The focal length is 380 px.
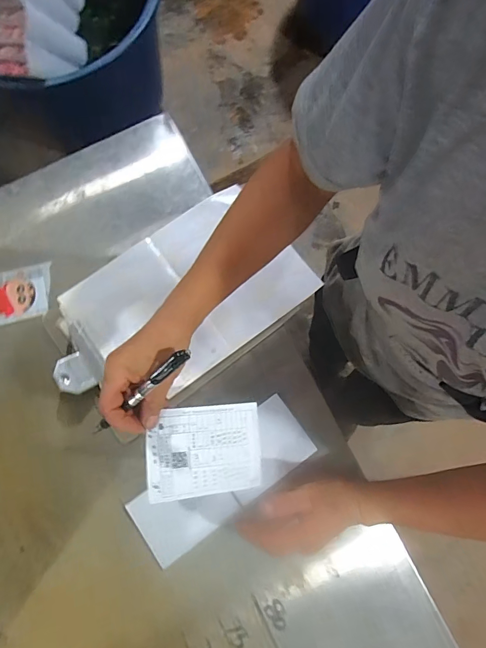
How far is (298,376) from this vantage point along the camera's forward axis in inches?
21.63

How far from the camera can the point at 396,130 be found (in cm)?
27.1

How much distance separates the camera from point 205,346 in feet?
1.784

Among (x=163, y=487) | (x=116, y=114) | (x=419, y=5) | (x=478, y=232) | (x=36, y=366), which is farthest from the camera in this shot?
(x=116, y=114)

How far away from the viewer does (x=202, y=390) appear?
535 millimetres

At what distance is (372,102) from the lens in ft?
0.888

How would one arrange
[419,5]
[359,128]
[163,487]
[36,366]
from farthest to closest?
[36,366] → [163,487] → [359,128] → [419,5]

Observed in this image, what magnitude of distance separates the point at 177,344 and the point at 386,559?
0.395m

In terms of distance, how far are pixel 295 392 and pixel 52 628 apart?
42.8 cm

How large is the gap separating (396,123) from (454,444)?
1.151 metres

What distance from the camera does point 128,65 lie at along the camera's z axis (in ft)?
3.687

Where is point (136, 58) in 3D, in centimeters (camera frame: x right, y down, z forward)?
(-31.0, -77.3, 112.0)

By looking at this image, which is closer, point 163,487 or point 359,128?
point 359,128

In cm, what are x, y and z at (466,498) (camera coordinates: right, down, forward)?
(23.3, 18.2, 40.1)

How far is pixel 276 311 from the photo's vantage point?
55.6 cm

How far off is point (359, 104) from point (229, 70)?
1.485m

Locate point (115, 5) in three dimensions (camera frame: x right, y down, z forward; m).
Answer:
(-0.380, -0.948, 1.146)

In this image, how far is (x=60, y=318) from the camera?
561mm

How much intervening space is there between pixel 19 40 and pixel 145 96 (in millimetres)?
464

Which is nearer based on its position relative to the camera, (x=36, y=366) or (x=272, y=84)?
(x=36, y=366)

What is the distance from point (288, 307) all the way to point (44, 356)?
36.0cm

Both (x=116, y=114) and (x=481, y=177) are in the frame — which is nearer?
(x=481, y=177)

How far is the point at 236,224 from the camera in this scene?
40.0cm
